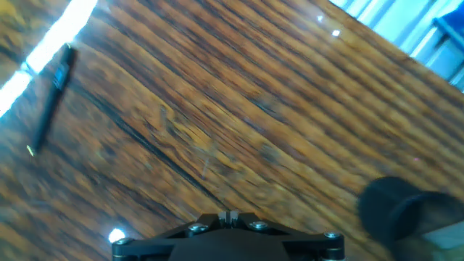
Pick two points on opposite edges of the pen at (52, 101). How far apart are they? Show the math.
Real size ≈ 14.7 cm
Endpoints: (32, 155), (72, 48)
Size in pixels = √((72 − 32)² + (155 − 48)²) = 114 px
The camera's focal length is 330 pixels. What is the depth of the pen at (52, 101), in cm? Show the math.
Distance = focal length × real size ÷ size in pixels = 330 × 14.7 ÷ 114 = 42.6 cm
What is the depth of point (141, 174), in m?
0.425
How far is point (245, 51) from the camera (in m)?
0.415
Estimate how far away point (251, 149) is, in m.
0.421
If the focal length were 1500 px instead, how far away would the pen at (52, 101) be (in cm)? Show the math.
Distance = focal length × real size ÷ size in pixels = 1500 × 14.7 ÷ 114 = 193.4 cm
